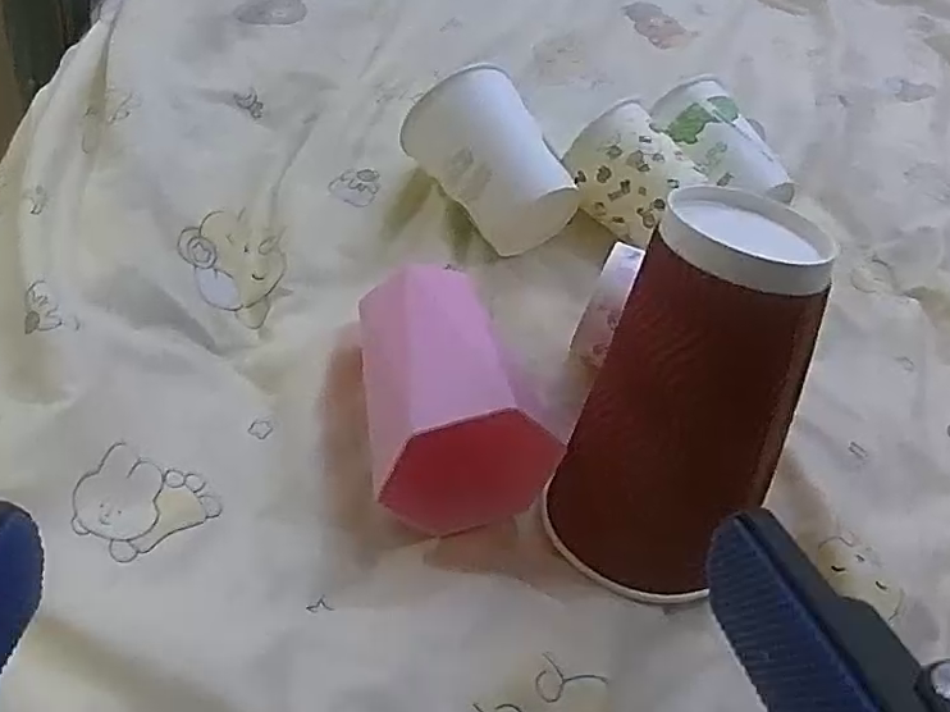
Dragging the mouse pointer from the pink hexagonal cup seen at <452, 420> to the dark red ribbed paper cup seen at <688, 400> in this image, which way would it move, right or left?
right

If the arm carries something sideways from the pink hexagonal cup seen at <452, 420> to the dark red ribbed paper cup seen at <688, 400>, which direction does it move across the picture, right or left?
right

